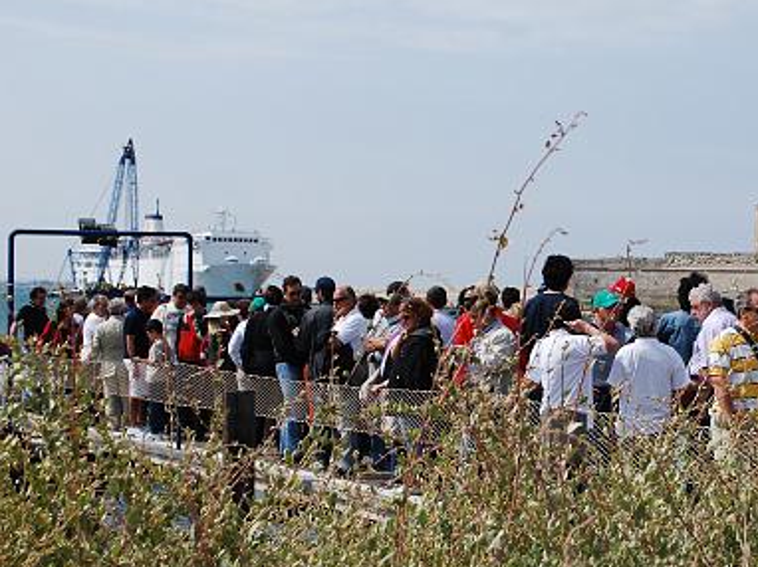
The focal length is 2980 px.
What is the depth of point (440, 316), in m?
18.152
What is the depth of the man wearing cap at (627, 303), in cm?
1431.3
